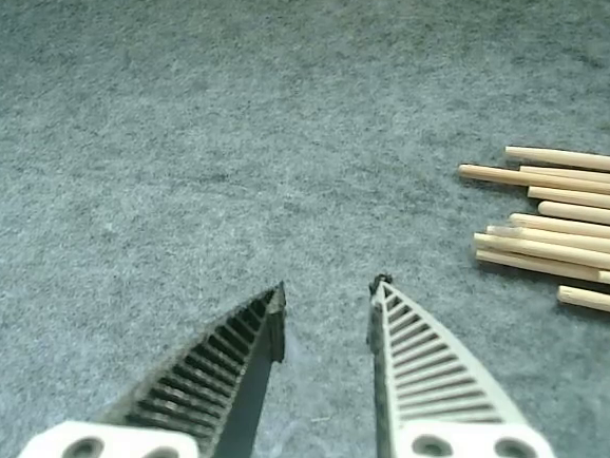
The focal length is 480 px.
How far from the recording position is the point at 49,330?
0.204 meters

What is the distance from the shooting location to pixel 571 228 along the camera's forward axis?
17.6 cm

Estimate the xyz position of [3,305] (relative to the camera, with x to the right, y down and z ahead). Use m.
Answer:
(-0.136, 0.035, 0.215)

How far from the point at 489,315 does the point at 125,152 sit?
191 millimetres

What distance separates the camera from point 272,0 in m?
0.287

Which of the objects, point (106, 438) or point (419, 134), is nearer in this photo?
point (106, 438)

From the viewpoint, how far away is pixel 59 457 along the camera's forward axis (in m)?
0.071

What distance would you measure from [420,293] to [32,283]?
172 millimetres

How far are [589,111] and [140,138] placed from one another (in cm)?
21.4

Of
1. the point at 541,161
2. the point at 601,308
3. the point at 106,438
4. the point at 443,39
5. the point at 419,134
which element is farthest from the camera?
the point at 443,39

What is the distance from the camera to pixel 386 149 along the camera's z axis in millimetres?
217

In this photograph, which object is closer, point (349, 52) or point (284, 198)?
point (284, 198)

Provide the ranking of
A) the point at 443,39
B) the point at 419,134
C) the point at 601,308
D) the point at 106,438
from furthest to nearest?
1. the point at 443,39
2. the point at 419,134
3. the point at 601,308
4. the point at 106,438

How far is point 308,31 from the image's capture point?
26.7cm

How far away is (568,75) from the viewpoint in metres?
0.219

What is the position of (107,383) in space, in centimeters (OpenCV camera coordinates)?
(-7.8, 6.1, 18.7)

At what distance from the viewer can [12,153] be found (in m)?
0.264

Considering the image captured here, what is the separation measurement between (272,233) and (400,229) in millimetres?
54

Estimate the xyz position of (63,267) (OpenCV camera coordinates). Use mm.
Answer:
(-111, 18, 219)

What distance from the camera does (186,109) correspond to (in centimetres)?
25.5

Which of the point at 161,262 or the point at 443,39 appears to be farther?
the point at 443,39

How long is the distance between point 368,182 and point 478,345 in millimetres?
81

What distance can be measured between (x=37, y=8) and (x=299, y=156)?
25.0 cm
